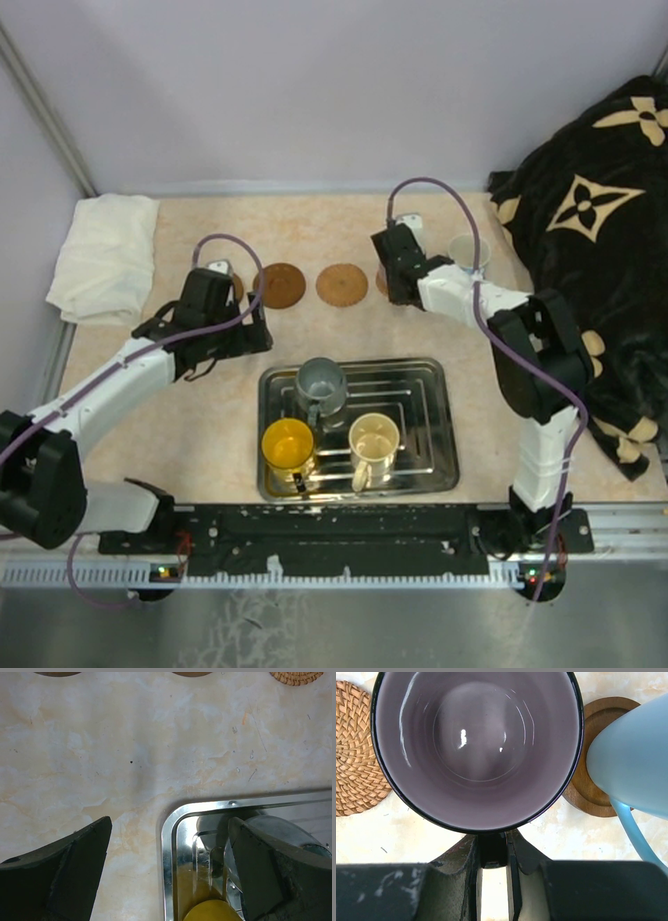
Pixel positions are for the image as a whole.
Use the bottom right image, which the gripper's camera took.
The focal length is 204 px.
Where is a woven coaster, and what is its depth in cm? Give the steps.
Position in the image: (354, 775)
Edge pixels: (363, 690), (363, 811)
Span in the image = 811 - 690 = 121 px
Physical span ≈ 9.8 cm
Depth = focal length * physical span / span in the image = 204 * 9.8 / 121 = 16.5 cm
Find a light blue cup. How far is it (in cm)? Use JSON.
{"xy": [637, 760], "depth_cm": 12.2}
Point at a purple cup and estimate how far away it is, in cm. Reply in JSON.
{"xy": [476, 745], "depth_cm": 12.2}
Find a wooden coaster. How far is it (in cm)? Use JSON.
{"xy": [589, 794], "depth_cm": 19.2}
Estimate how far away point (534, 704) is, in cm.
10.6
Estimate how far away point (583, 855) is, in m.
0.21
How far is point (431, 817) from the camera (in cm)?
8.9
